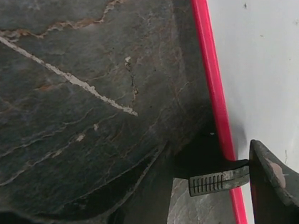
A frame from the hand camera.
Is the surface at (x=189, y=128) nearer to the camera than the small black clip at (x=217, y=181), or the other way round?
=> small black clip at (x=217, y=181)
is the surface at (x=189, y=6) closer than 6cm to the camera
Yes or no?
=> No
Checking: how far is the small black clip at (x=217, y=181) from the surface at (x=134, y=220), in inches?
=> 2.8
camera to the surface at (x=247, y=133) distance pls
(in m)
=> 0.144
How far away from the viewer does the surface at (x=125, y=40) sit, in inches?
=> 4.8
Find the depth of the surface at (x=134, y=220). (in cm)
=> 7.7
